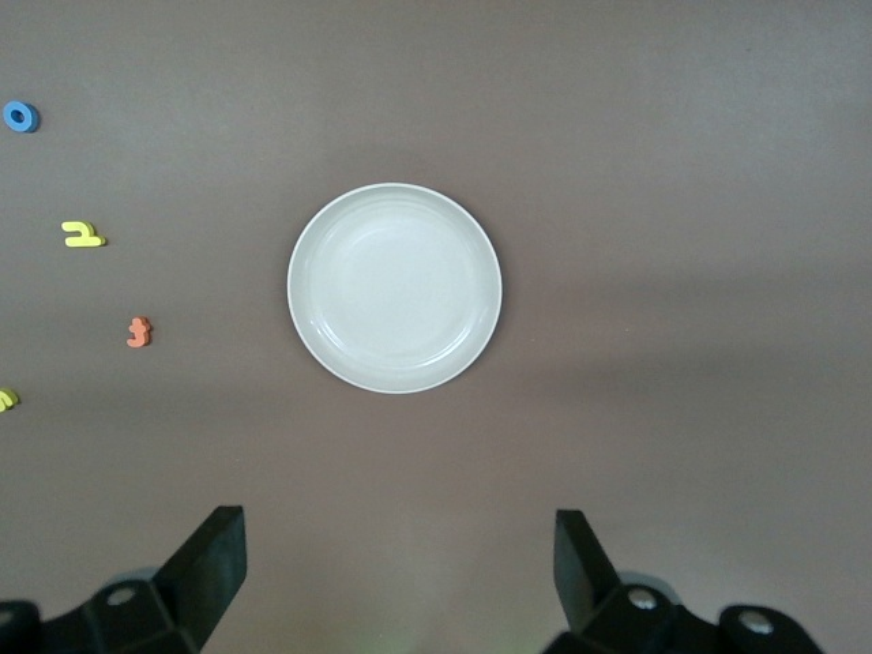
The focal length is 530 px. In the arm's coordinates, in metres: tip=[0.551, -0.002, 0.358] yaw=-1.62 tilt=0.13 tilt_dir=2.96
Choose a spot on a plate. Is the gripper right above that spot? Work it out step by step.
Plate: pixel (395, 282)
Spot straight below the gripper: (430, 302)
Error right in the image ≈ -0.033 m
Error up in the image ≈ 0.019 m
Image right, in the arm's axes = (cos(yaw), sin(yaw)) = (cos(-1.62), sin(-1.62)) = (-0.049, -0.999)
Image up, in the arm's axes = (-sin(yaw), cos(yaw)) = (0.999, -0.049)
Move = error right × image right + error up × image up = -0.033 × (-0.049, -0.999) + 0.019 × (0.999, -0.049) = (0.021, 0.032) m
Target = tip + move = (0.551, -0.002) + (0.021, 0.032) = (0.572, 0.030) m
Distance to move = √(0.021² + 0.032²) = 0.038 m
Lined up (within 0.02 m)? 0.038 ≥ 0.02, so no
